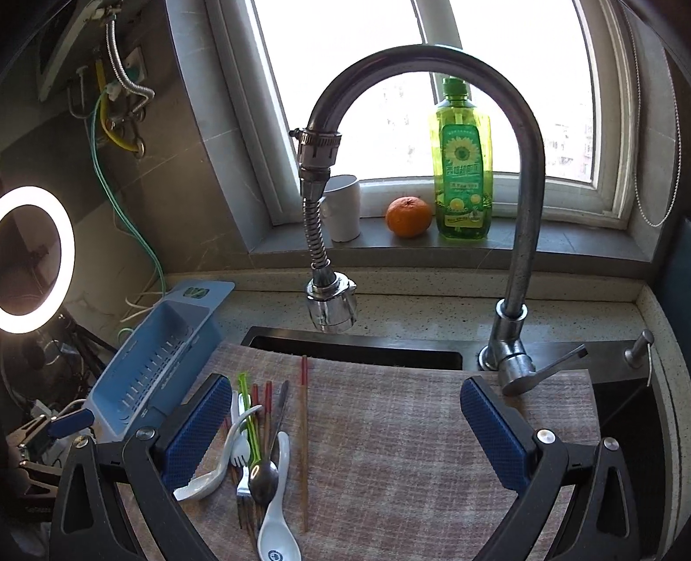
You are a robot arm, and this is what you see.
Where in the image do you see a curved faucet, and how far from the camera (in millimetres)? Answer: [523, 212], 179 mm
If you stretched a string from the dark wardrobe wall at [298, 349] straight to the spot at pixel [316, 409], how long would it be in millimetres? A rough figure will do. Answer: Dark wardrobe wall not found.
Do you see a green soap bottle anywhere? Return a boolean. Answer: True
